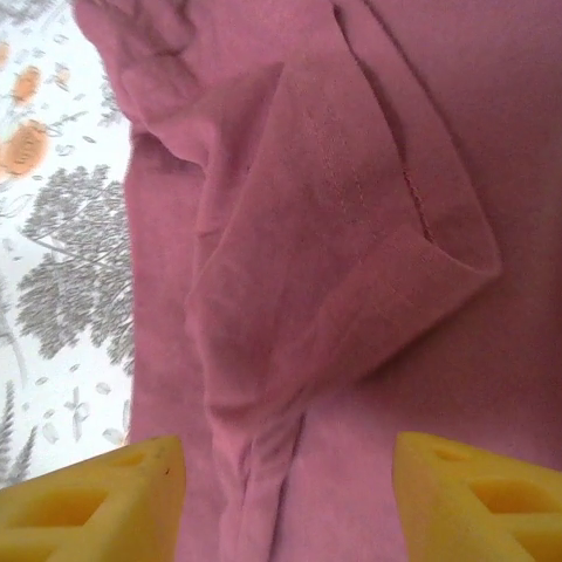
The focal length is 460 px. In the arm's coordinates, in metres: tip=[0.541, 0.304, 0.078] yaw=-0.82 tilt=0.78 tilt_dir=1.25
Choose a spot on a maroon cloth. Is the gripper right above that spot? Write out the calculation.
Maroon cloth: pixel (328, 216)
Spot straight below the gripper: (348, 435)
Gap right in the image ≈ -0.003 m
Gap up in the image ≈ 0.066 m
Image right, in the arm's axes = (cos(yaw), sin(yaw)) = (cos(-0.82), sin(-0.82)) = (0.682, -0.731)
Image up, in the arm's axes = (-sin(yaw), cos(yaw)) = (0.731, 0.682)
Move = gap right × image right + gap up × image up = -0.003 × (0.682, -0.731) + 0.066 × (0.731, 0.682) = (0.046, 0.047) m
Goal = tip + move = (0.541, 0.304) + (0.046, 0.047) = (0.587, 0.351) m
Distance to move = √(0.046² + 0.047²) = 0.066 m
Lined up (within 0.02 m)? 0.066 ≥ 0.02, so no
